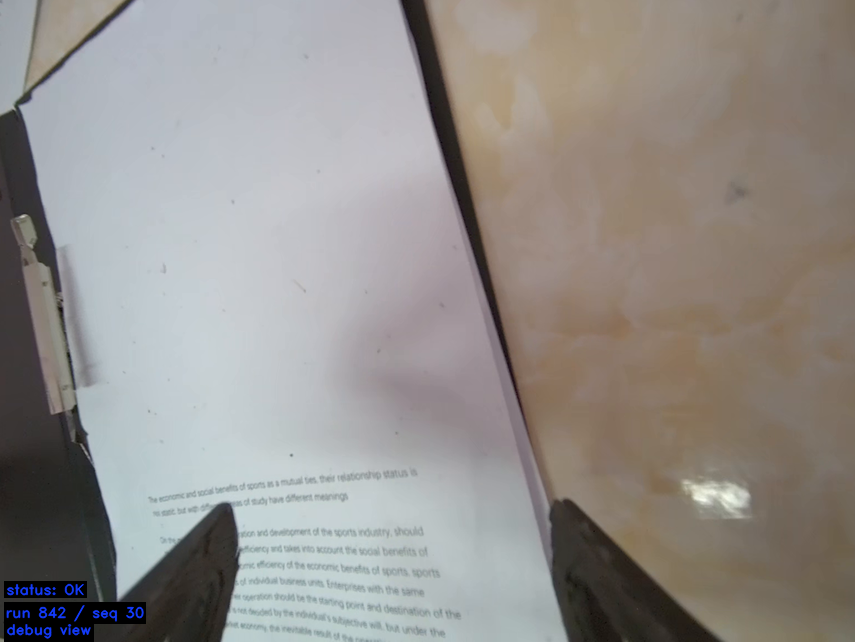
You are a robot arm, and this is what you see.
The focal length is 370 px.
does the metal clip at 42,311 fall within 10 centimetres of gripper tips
No.
